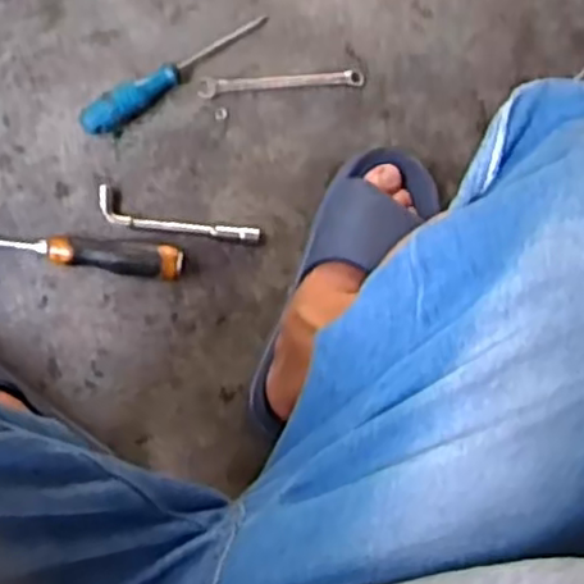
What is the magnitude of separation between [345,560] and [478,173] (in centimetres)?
19.7

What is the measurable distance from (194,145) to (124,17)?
12.8 cm

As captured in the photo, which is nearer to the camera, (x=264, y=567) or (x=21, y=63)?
(x=264, y=567)

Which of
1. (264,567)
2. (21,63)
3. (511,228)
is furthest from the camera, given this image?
(21,63)

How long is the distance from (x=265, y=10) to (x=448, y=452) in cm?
56.0

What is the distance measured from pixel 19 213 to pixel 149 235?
0.365ft

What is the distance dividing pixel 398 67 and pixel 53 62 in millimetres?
319

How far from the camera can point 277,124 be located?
78.7 centimetres

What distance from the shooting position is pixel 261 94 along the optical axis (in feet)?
2.574

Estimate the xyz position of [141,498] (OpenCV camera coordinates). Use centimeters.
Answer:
(-7.4, 10.3, 41.1)

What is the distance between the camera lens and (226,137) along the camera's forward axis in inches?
30.35

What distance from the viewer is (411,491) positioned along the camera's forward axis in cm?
37.3

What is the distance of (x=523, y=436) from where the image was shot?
344 millimetres

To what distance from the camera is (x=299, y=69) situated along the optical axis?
2.605 feet

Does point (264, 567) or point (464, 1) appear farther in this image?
point (464, 1)

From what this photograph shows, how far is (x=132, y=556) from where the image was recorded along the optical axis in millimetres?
425

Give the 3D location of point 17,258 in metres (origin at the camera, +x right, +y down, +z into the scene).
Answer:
(-0.237, -0.029, 0.730)

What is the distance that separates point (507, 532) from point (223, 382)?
40.6 centimetres

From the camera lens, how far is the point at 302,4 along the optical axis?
2.637ft

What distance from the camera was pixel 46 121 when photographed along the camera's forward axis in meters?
0.752

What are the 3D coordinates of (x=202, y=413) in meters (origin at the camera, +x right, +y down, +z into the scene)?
(-0.079, 0.108, 0.738)

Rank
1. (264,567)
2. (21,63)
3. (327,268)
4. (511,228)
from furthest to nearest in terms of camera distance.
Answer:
(21,63)
(327,268)
(264,567)
(511,228)

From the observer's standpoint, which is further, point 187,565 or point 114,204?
point 114,204
